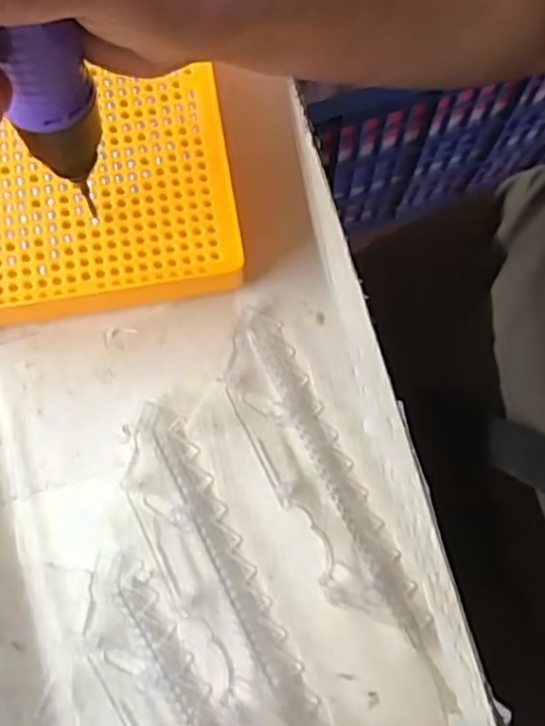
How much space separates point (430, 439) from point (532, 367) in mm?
139

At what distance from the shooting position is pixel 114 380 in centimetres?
35.1

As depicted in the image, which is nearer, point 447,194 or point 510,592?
point 510,592

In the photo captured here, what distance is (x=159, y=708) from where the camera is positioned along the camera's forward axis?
320 mm

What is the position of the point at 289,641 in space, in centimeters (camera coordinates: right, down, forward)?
(0.7, 12.1, 32.6)

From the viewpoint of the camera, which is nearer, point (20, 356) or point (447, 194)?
point (20, 356)

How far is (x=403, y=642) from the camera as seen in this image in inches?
12.78

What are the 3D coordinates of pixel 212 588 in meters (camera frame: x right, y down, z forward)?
(-0.027, 0.100, 0.331)

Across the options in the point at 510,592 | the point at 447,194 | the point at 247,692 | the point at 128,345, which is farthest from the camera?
the point at 447,194

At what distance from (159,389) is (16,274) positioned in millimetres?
90

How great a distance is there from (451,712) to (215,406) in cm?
16.8

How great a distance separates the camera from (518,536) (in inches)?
19.60

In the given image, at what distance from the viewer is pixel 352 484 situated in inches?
13.31

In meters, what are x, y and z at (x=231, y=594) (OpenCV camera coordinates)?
(-0.018, 0.103, 0.331)

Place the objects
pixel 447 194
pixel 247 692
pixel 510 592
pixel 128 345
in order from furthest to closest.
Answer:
pixel 447 194 → pixel 510 592 → pixel 128 345 → pixel 247 692

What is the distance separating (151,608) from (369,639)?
9.7 centimetres

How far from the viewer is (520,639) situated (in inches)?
18.25

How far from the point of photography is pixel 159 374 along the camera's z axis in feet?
1.149

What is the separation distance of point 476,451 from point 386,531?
0.693 feet

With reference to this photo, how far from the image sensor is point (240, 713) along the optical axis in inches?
12.53

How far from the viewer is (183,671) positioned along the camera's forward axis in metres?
0.324

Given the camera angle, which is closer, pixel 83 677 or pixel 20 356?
pixel 83 677

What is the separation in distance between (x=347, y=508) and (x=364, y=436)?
0.111 feet
